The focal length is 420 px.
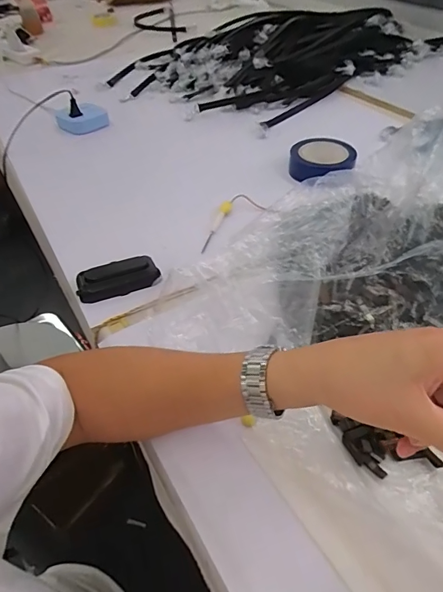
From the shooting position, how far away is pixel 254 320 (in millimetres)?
478

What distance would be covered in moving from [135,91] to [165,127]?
15.2cm

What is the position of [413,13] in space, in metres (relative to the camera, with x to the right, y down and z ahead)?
(0.575, -0.847, 1.254)

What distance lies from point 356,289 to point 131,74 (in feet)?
3.344

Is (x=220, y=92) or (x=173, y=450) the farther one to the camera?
(x=220, y=92)

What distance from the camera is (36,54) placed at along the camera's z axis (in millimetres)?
1309

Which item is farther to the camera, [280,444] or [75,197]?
[75,197]

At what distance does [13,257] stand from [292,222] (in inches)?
73.36

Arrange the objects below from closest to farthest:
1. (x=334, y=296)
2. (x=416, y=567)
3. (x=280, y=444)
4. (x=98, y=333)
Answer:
(x=416, y=567) → (x=280, y=444) → (x=334, y=296) → (x=98, y=333)

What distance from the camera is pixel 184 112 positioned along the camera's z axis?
1.015 metres

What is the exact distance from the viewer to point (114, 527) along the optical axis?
1.900 feet

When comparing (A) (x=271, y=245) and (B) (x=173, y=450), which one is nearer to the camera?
(B) (x=173, y=450)

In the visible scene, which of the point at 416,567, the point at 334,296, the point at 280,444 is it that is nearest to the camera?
the point at 416,567

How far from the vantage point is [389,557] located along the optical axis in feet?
1.090

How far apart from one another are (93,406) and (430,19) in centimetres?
145.2

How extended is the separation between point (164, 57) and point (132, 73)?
143 millimetres

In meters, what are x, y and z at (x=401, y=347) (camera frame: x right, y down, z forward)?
(0.122, 0.035, 0.283)

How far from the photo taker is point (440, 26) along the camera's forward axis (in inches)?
47.99

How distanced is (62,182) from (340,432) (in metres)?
0.843

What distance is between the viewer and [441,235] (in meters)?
0.434

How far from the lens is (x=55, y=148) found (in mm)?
943

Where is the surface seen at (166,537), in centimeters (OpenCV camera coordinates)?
(-7.6, 33.1, 57.3)

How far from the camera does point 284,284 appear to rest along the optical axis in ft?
1.524
